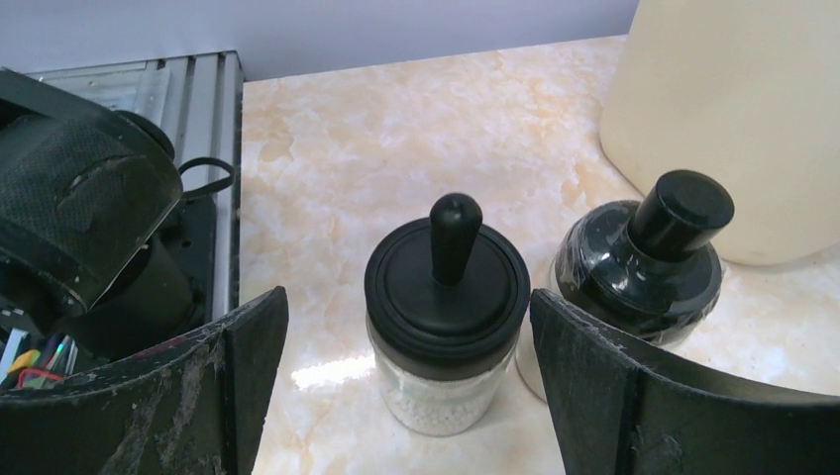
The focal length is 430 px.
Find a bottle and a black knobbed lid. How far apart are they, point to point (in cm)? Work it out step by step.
Bottle: pixel (637, 272), depth: about 15.3 cm
Black knobbed lid: pixel (447, 284), depth: about 15.0 cm
Offset in the image plane: about 6.9 cm
Depth offset = 15.3 - 15.0 = 0.3 cm
Straight-line distance = sqrt(offset in the image plane^2 + depth offset^2) = sqrt(6.9^2 + 0.3^2) = 6.9 cm
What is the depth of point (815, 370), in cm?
24.8
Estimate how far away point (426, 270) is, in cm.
15.7
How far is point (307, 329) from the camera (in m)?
0.264
